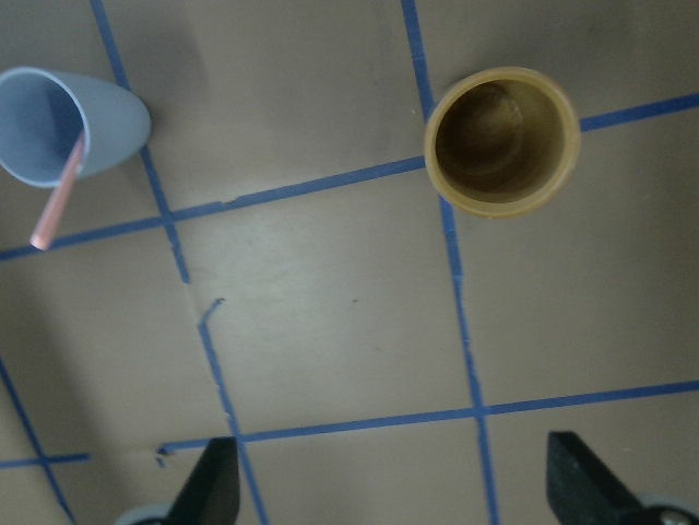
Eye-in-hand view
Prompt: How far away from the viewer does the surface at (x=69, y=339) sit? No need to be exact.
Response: 515mm

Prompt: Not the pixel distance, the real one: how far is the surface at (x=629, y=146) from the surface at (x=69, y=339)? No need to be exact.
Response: 542mm

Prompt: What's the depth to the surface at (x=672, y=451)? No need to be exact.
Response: 465mm

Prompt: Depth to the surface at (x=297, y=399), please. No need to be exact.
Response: 501mm

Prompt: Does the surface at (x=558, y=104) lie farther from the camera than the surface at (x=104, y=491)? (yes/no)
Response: No

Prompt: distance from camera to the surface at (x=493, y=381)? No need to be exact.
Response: 466mm

